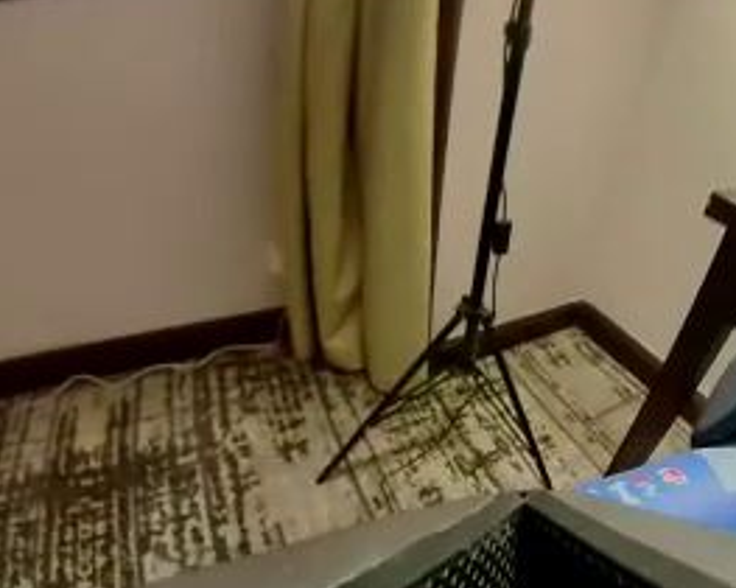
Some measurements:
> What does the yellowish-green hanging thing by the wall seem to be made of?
It seems to be made of fabric.
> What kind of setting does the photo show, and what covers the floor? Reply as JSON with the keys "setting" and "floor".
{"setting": "corner of an indoor room", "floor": "patterned carpet"}
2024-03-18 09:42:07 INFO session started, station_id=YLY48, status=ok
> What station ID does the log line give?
The station ID is YLY48.
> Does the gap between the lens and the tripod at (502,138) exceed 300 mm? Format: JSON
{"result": true}
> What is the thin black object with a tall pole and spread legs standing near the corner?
It is a tripod stand.
